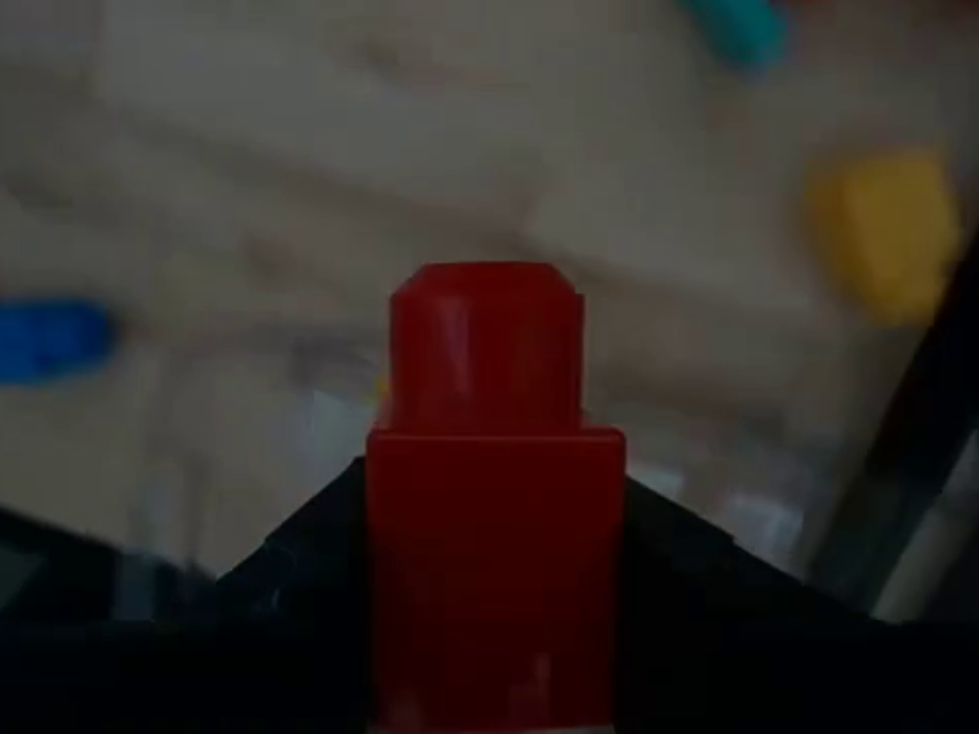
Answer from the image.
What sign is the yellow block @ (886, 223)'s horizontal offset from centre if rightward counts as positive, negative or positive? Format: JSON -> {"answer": "positive"}
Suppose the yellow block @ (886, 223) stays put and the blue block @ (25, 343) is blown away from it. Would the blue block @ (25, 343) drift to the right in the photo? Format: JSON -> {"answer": "no"}
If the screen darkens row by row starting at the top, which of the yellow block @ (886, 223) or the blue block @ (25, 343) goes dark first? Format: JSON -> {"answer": "the yellow block"}
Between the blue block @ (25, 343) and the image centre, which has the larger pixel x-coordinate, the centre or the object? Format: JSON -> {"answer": "the centre"}
